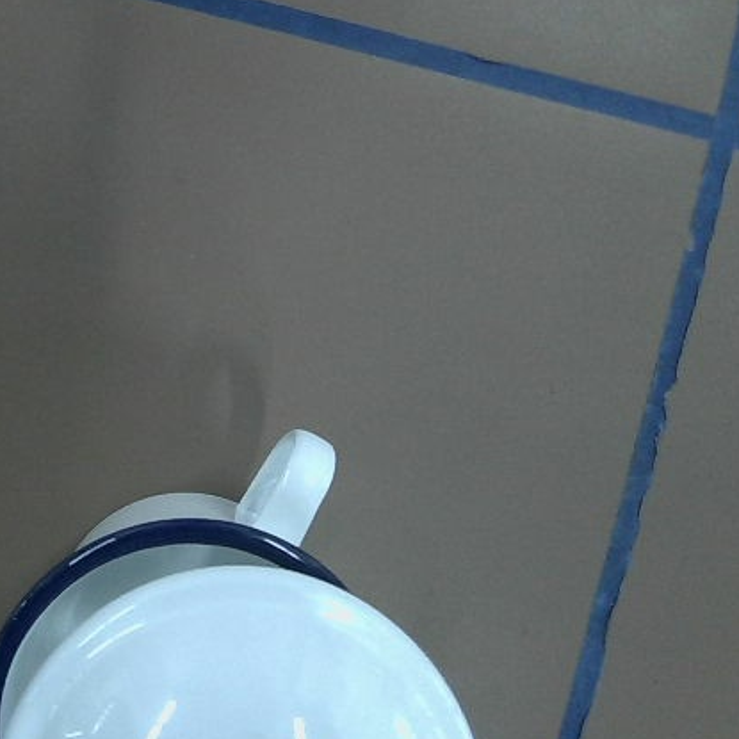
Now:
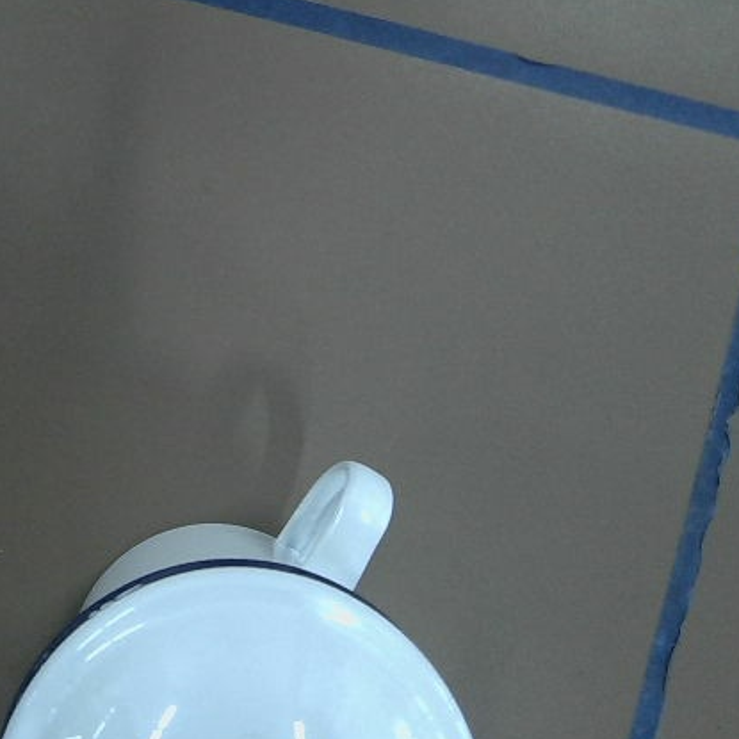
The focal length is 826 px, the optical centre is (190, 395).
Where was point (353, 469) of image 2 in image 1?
[300, 435]
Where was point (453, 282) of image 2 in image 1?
[408, 266]
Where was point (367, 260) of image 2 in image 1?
[328, 246]
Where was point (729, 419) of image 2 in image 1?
[666, 393]
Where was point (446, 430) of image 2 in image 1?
[400, 404]
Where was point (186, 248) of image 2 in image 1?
[159, 234]
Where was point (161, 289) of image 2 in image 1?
[135, 272]
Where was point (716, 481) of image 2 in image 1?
[654, 452]
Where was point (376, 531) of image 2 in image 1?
[319, 492]
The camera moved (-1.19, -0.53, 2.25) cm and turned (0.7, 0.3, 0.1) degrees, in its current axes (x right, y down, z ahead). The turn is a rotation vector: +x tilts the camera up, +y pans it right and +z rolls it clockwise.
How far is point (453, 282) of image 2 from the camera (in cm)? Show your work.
Same point in image 1: (408, 266)
Lens distortion: small
With the camera's turn undone = (408, 266) rotated by (-0.7, -0.3, -0.1) degrees = (403, 276)
Shift in x = 403 - 453 = -50 px
Pixels from centre = 403 - 190 = 213 px
Depth = (focal length × move right - pixels from centre × move ahead) / shift = (826 × (-1.19) - 213 × 2.25) / (-50) = (-982.94 - 479.25) / (-50) = -1462.19 / (-50) = 29.2 cm
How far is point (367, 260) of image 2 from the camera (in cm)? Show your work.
Same point in image 1: (328, 246)
Lens distortion: small
With the camera's turn undone = (328, 246) rotated by (-0.7, -0.3, -0.1) degrees = (323, 256)
Shift in x = 323 - 367 = -44 px
Pixels from centre = 323 - 190 = 133 px
Depth = (focal length × move right - pixels from centre × move ahead) / shift = (826 × (-1.19) - 133 × 2.25) / (-44) = (-982.94 - 299.25) / (-44) = -1282.19 / (-44) = 29.1 cm
